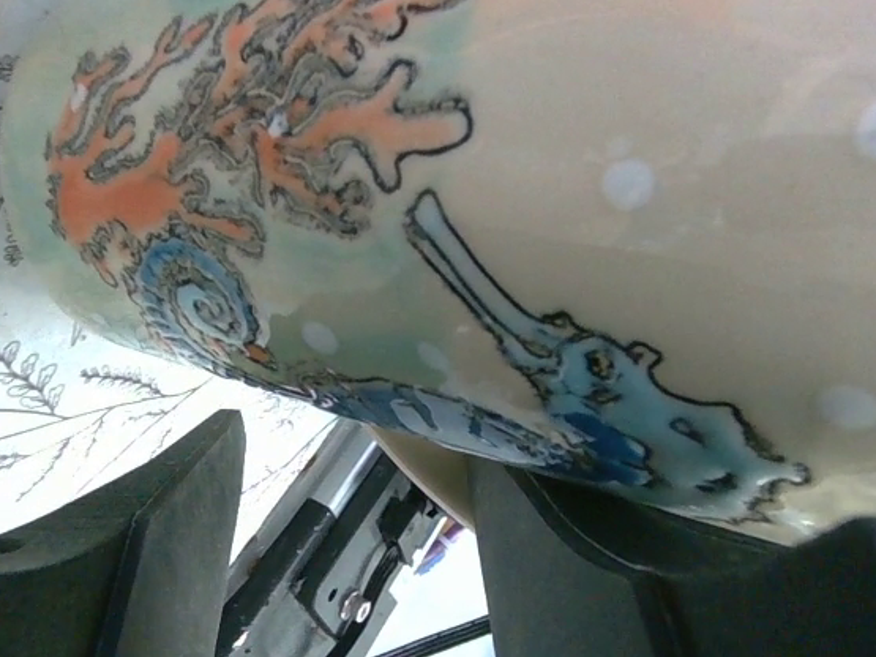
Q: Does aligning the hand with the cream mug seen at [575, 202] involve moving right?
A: Yes.
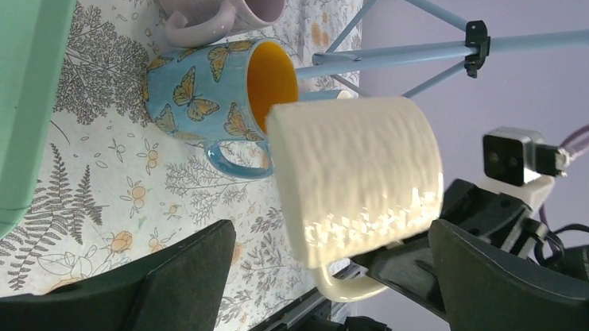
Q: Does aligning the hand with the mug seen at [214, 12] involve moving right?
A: No.
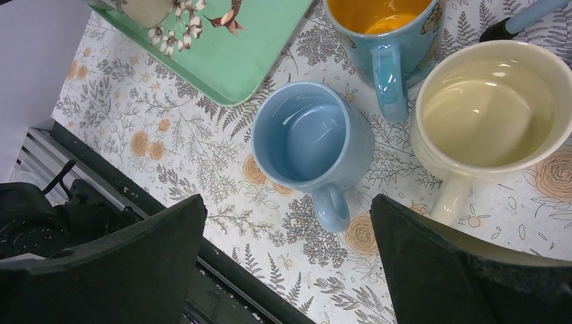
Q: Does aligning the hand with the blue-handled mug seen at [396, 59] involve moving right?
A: Yes.
